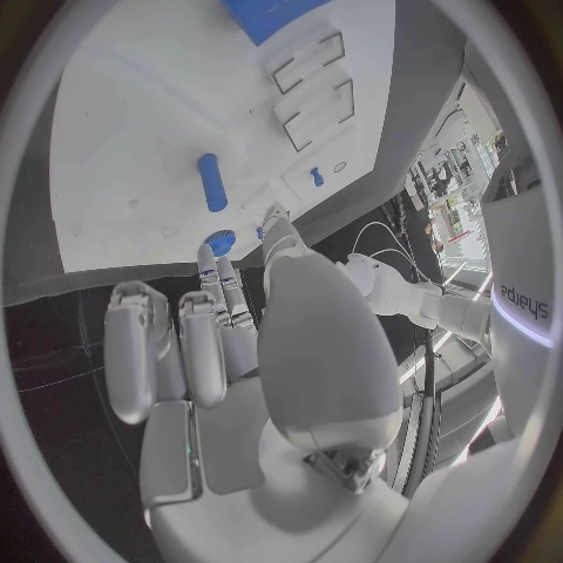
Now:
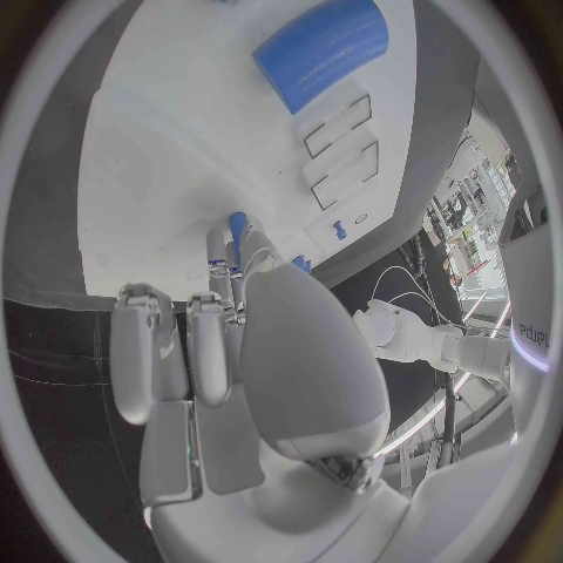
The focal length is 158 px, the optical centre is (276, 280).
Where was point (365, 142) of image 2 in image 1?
[338, 80]
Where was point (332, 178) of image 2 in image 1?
[306, 118]
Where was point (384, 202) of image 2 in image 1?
[363, 152]
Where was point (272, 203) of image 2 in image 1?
[244, 146]
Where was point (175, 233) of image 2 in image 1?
[145, 184]
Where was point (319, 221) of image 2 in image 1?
[295, 166]
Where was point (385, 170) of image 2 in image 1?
[363, 116]
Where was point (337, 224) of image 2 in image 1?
[314, 171]
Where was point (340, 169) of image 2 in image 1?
[313, 107]
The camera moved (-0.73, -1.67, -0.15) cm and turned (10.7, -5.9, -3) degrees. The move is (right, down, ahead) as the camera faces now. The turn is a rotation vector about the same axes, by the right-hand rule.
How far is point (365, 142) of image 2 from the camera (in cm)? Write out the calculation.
Same point in image 1: (338, 80)
Lens distortion: too large to triangulate
Estimated depth ≈ 9.7 cm
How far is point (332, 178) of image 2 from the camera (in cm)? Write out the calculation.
Same point in image 1: (306, 118)
Lens distortion: too large to triangulate
Estimated depth ≈ 12.2 cm
